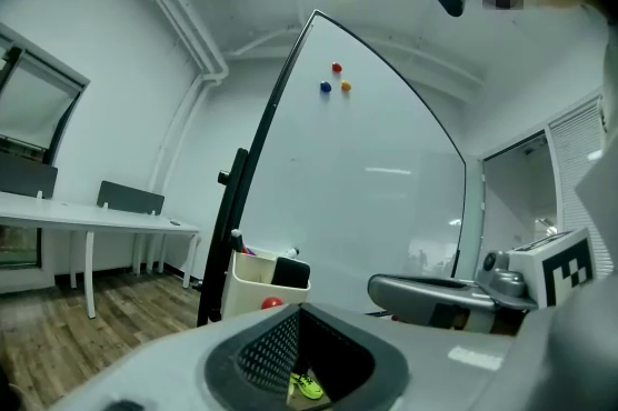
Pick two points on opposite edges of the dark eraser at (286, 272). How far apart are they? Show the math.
Actual size ≈ 5.5 cm
Edge pixels: (274, 270), (309, 276)
Apparent size = √((309 - 274)² + (276 - 270)²) = 36 px
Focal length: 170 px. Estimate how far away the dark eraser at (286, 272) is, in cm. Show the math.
Distance = focal length · actual size / apparent size = 170 · 5.5 / 36 = 26.0 cm
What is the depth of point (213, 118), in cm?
187.6
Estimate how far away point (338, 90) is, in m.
0.348
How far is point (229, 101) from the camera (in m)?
1.862
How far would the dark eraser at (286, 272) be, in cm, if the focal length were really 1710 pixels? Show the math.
Distance = focal length · actual size / apparent size = 1710 · 5.5 / 36 = 261.2 cm
